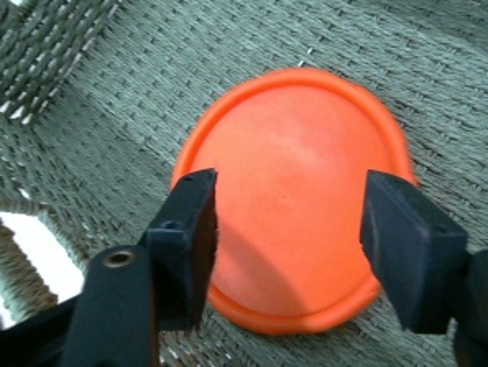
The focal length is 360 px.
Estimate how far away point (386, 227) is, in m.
0.086
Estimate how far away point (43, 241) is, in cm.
29.5
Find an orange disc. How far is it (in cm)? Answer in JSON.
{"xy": [293, 195], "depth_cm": 21.1}
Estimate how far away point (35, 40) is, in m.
0.284
